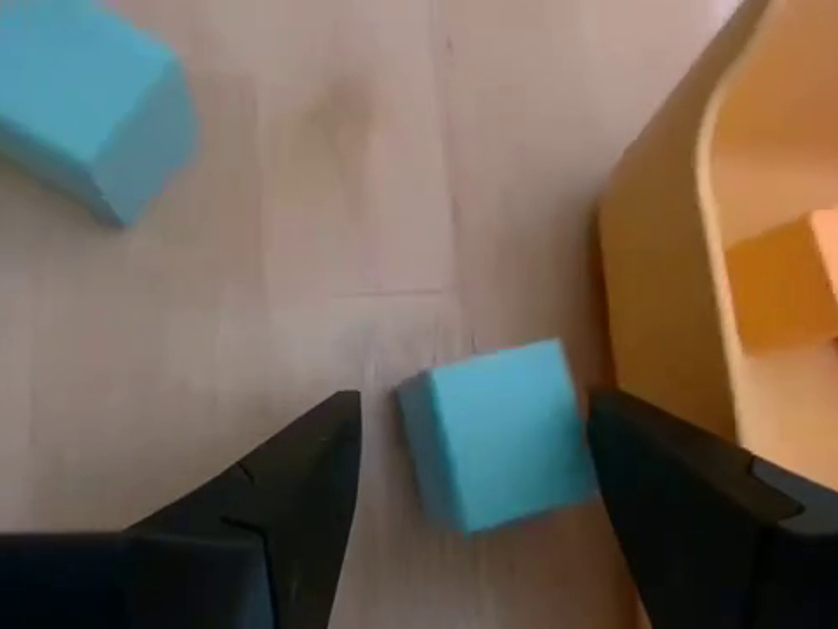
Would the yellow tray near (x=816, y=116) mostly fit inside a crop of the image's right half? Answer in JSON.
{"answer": "yes"}
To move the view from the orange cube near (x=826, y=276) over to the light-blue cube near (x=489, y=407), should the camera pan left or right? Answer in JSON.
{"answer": "left"}
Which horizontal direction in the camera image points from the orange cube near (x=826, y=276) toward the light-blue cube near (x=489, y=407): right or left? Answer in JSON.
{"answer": "left"}
